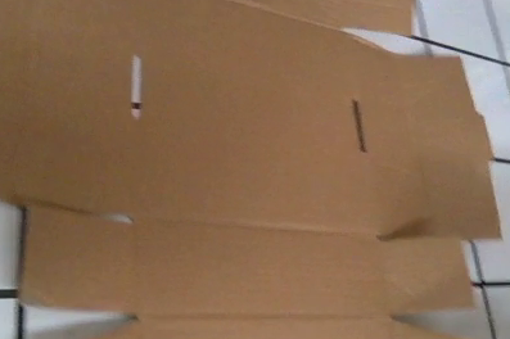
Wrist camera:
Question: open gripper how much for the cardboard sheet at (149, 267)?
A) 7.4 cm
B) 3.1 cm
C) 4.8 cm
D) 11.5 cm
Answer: C

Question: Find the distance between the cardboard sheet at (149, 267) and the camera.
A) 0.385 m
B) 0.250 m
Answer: B

